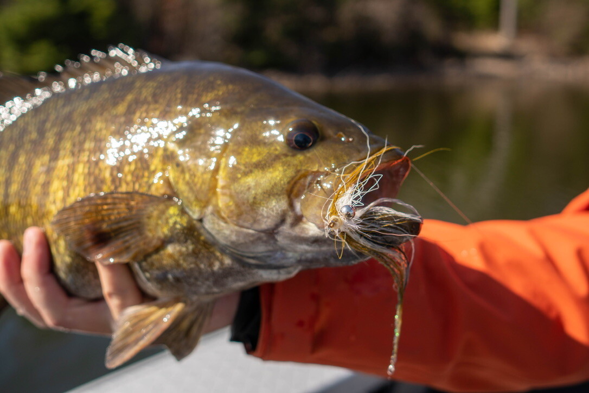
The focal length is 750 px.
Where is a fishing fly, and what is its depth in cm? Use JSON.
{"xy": [373, 225], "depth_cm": 38.3}
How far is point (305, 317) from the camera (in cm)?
47.8
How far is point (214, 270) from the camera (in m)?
0.437
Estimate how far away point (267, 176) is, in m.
0.409
